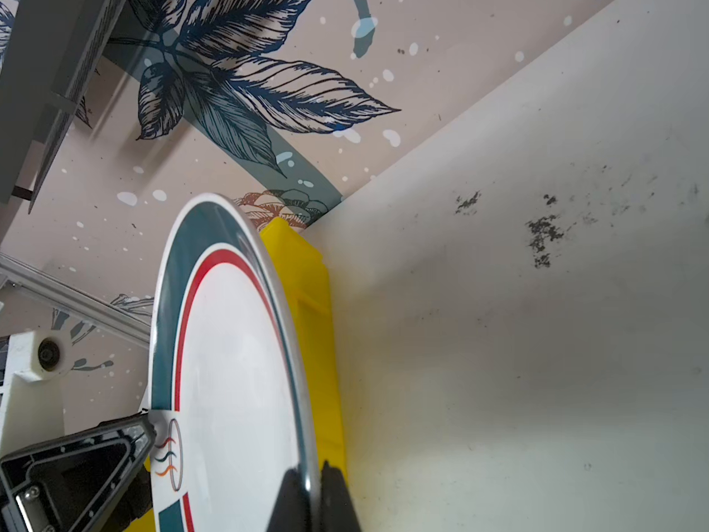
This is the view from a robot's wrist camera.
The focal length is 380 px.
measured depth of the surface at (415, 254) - 0.415 metres.
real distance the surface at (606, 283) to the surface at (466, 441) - 0.140 metres.
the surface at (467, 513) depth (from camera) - 0.259 metres.
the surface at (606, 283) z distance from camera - 0.275 metres.
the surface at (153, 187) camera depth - 0.597 metres.
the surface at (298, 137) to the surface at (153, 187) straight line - 0.268 metres.
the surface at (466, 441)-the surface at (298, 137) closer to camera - The surface at (466, 441).
